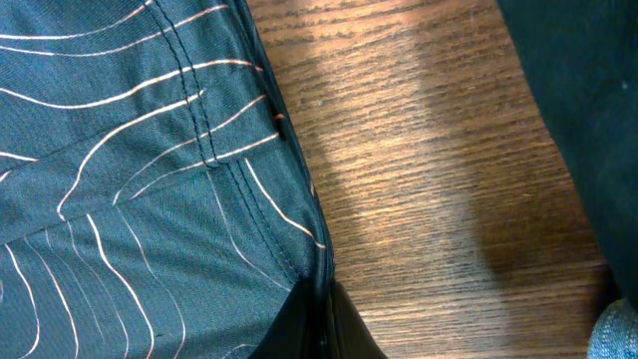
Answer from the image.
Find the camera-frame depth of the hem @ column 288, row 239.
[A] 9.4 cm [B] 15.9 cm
A
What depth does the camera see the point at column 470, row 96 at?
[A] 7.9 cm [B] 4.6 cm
A
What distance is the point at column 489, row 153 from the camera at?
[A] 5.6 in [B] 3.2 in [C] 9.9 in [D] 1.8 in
B
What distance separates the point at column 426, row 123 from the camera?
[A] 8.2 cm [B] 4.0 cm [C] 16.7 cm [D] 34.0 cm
A
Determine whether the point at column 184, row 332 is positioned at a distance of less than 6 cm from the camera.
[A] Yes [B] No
B
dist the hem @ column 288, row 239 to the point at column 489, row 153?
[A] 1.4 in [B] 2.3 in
B
